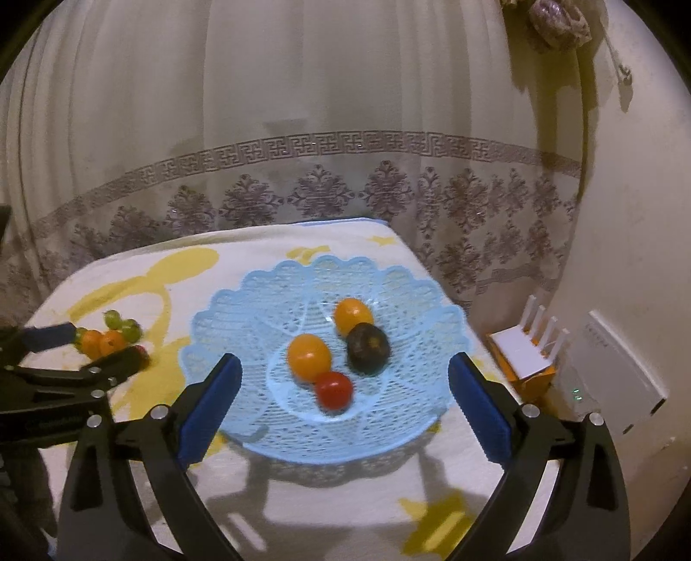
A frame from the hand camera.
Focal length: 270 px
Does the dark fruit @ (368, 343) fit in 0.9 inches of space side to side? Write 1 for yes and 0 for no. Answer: 0
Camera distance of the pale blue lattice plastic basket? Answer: Around 6.8 inches
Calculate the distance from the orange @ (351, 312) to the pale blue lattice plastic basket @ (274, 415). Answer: Around 4.4 inches
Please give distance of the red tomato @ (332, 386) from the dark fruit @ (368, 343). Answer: Around 1.9 inches
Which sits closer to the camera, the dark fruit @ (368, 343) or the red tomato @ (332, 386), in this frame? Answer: The red tomato
